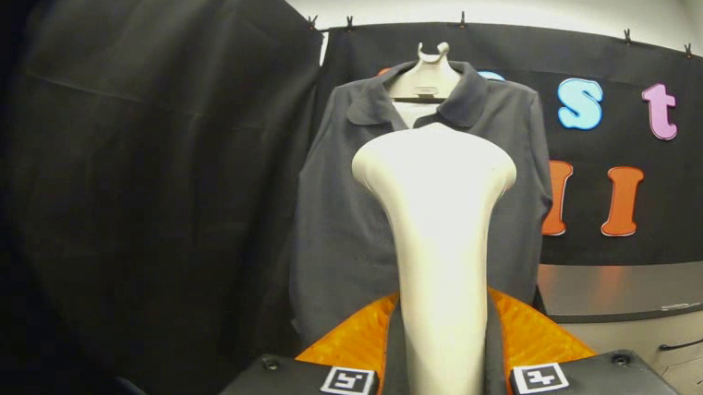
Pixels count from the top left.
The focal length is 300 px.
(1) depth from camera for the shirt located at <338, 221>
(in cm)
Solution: 54.7
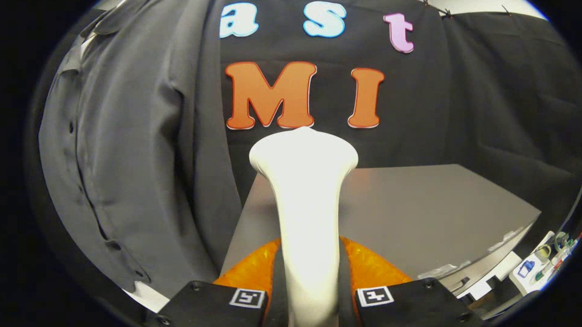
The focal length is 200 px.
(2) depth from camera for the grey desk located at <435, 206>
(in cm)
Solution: 27.2
